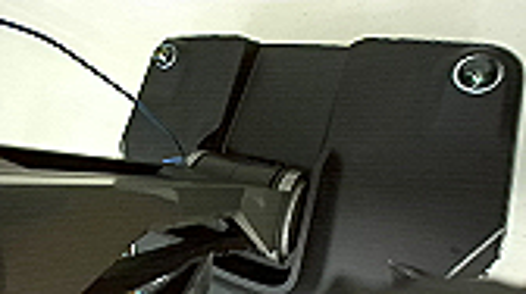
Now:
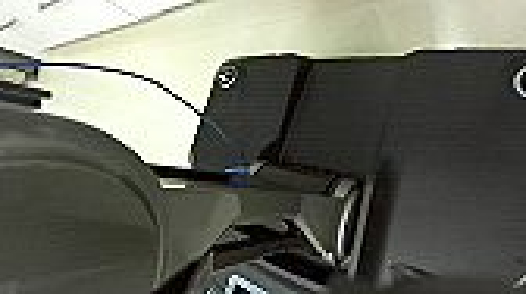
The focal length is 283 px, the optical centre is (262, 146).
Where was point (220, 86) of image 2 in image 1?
[158, 66]
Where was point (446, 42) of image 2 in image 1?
[390, 31]
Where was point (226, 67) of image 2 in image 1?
[166, 45]
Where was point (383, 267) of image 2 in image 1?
[328, 261]
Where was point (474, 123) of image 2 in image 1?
[416, 115]
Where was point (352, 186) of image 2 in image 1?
[298, 176]
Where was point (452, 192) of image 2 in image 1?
[394, 183]
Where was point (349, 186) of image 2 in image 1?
[295, 176]
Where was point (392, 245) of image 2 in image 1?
[337, 239]
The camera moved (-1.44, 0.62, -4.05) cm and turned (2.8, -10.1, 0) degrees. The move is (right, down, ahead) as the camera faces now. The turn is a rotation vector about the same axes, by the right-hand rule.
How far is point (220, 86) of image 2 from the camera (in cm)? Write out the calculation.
Same point in image 1: (158, 66)
Lens distortion: small
With the camera's turn undone = (158, 66) rotated by (-2.8, 10.1, 0) degrees = (213, 84)
Parallax in x = 213 - 220 = -7 px, too small to triangulate
Estimated depth ≈ 67.6 cm
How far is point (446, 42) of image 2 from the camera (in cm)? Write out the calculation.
Same point in image 1: (390, 31)
Lens distortion: small
With the camera's turn undone = (390, 31) rotated by (-2.8, 10.1, 0) degrees = (453, 36)
Parallax in x = 453 - 446 = 7 px, too small to triangulate
Estimated depth ≈ 68.7 cm
